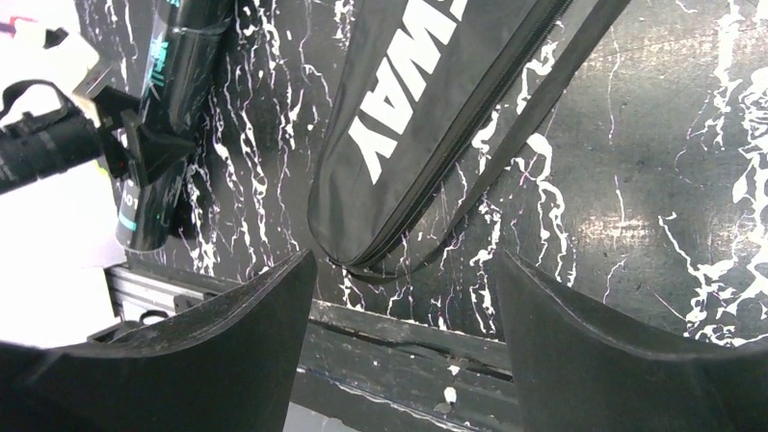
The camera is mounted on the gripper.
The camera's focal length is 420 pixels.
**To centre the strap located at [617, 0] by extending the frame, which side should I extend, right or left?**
right

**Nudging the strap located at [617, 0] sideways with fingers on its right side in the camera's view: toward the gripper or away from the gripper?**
toward the gripper

